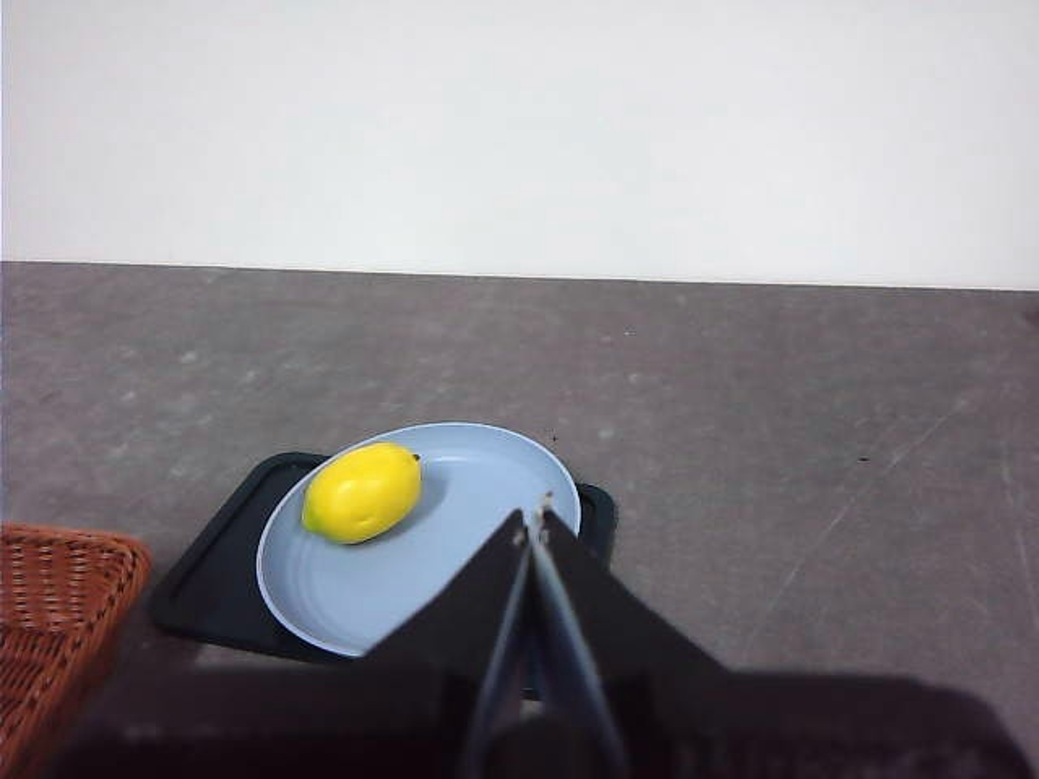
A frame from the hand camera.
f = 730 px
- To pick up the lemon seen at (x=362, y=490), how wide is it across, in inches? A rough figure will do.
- 2 in.
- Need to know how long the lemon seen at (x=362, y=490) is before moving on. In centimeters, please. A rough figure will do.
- 8 cm.
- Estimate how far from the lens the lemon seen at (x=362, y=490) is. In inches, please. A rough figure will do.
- 18 in.
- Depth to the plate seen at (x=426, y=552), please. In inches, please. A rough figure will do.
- 18 in.
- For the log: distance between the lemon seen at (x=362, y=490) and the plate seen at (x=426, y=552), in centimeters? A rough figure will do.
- 6 cm.
